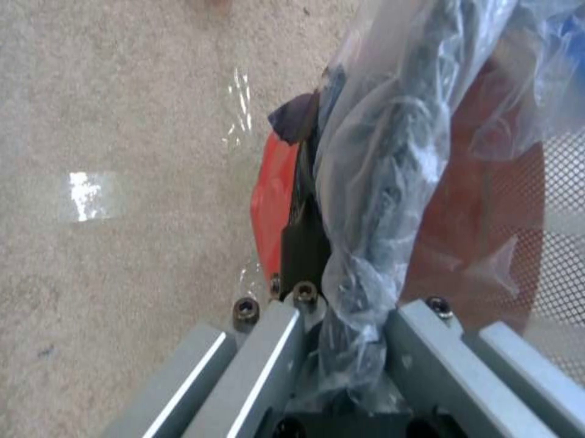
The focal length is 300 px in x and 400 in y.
What's the distance to the spot at pixel (186, 181) from the camera position in cm?
39.1 cm
How far away from the viewer does the spot at pixel (122, 275) sit in cm?
36.3 cm
Estimate the true distance between the spot at pixel (133, 339) and the spot at pixel (204, 61). (Unit: cm)
28.7 cm
In this picture, how far from the camera is the spot at pixel (17, 361) in cm?
32.5 cm
